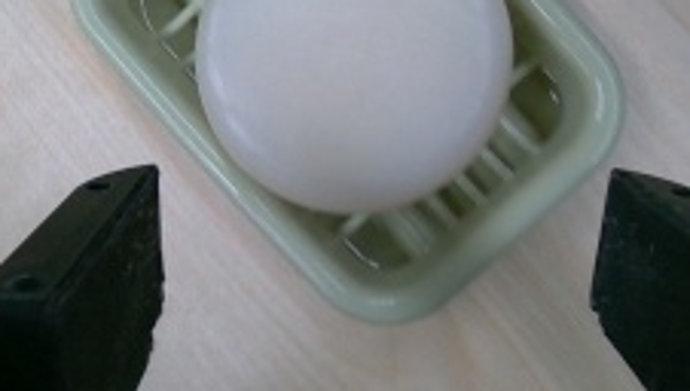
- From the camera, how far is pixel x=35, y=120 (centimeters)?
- 18.8 cm
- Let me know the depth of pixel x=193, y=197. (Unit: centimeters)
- 18.7 cm
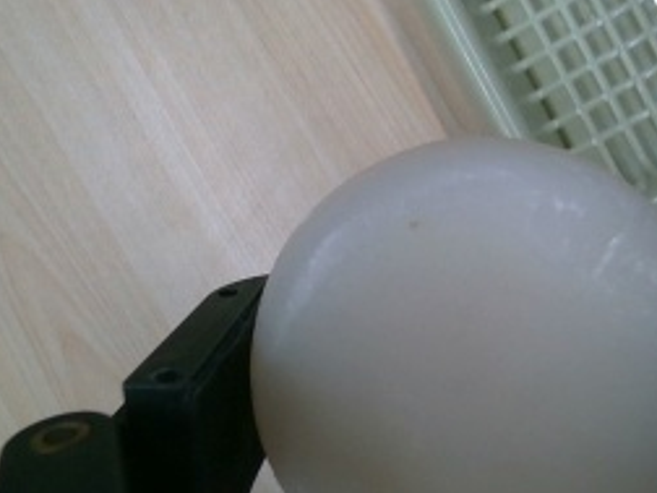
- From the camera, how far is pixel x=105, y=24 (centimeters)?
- 21.3 cm
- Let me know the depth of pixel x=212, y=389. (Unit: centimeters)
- 7.2 cm
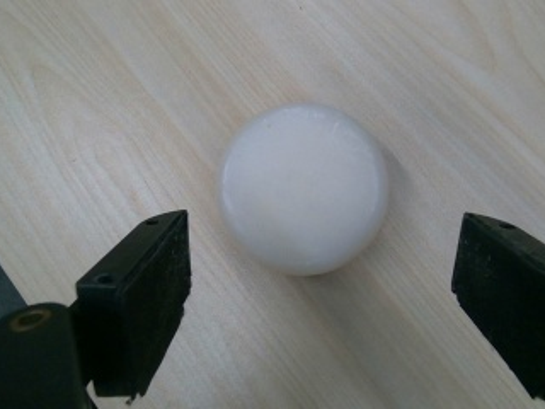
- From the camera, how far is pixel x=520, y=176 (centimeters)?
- 15.8 cm
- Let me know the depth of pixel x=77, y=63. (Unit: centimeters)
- 18.2 cm
